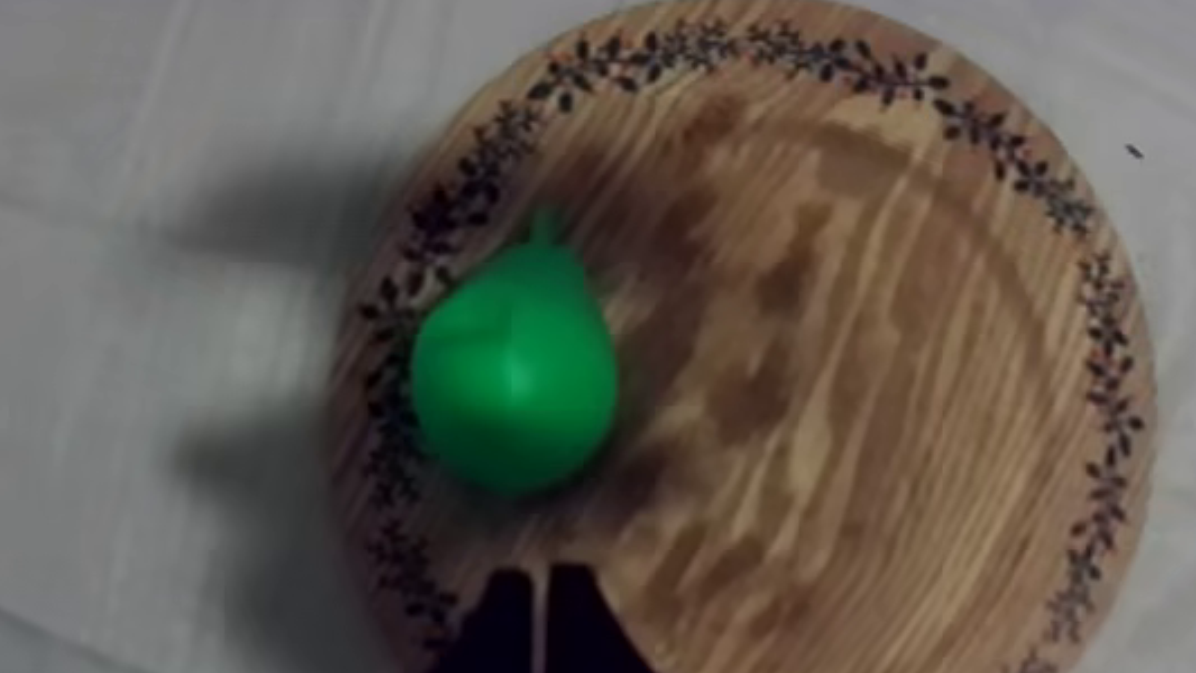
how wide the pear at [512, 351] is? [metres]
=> 0.07 metres.
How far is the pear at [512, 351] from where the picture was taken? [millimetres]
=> 242 millimetres.
